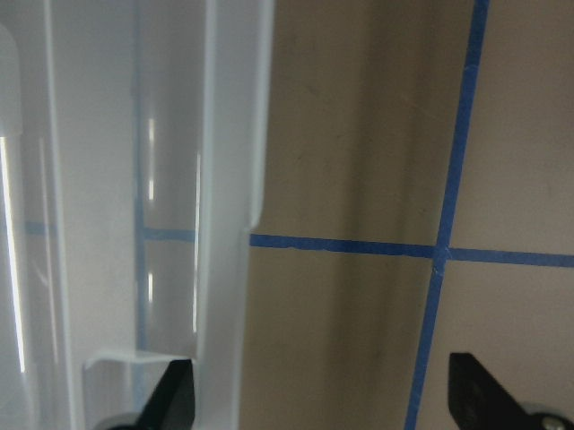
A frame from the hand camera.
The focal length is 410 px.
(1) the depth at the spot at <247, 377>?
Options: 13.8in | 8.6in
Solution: 13.8in
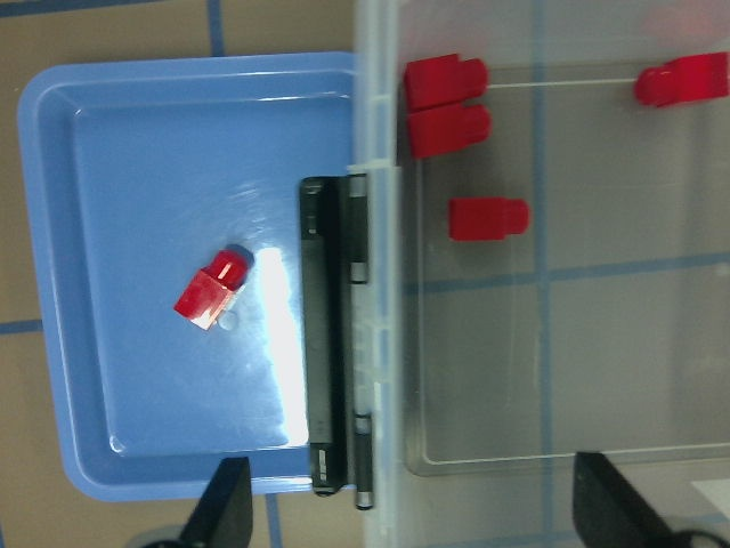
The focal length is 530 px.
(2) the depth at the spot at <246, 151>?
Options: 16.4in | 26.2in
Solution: 16.4in
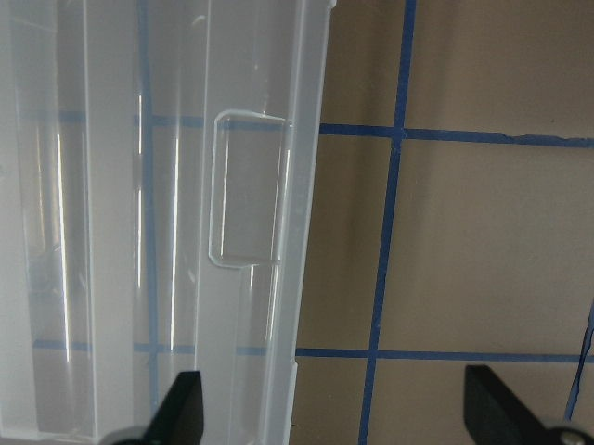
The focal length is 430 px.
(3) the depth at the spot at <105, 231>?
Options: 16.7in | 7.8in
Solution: 16.7in
